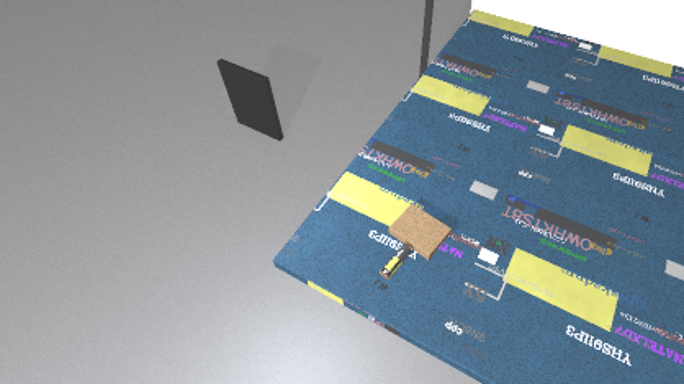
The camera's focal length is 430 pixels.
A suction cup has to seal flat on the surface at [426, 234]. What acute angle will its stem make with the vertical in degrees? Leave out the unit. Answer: 0
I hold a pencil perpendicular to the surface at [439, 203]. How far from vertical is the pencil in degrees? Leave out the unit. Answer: 0
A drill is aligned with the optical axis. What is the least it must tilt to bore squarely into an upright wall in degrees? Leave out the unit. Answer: 53
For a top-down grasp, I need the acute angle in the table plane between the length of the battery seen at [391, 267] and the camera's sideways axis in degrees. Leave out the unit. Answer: 49
